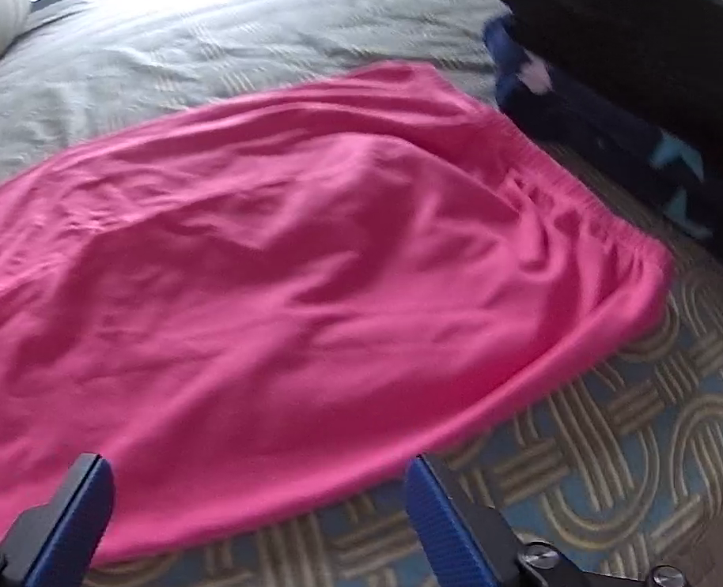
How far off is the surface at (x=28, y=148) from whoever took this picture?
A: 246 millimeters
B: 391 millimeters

B

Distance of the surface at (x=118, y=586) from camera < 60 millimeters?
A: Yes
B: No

B

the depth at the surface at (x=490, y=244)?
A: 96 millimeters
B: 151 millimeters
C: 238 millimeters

C

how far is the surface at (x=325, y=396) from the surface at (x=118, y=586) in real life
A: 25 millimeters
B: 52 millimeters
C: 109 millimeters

C

